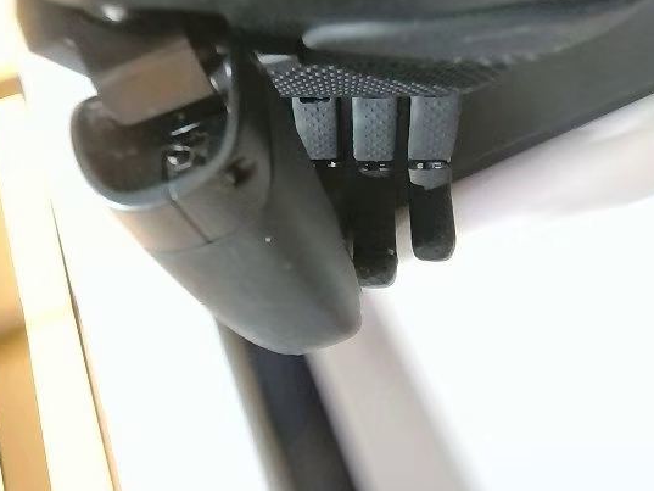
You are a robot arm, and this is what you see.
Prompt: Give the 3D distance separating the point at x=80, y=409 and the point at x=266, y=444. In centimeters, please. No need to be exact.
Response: 7 centimeters

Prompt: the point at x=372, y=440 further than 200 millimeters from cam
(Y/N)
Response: N

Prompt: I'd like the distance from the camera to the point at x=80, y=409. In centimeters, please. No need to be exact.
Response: 14 centimeters

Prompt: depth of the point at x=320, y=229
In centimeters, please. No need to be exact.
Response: 7 centimeters

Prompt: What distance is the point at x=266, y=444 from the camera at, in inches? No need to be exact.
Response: 5 inches

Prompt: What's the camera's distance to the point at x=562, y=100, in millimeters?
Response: 164 millimeters

